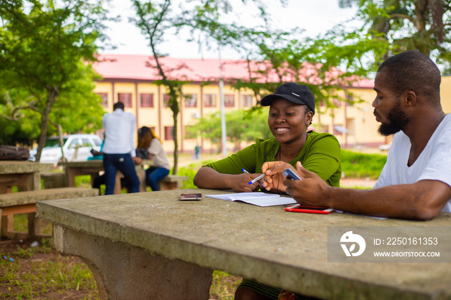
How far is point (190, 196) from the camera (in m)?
2.035
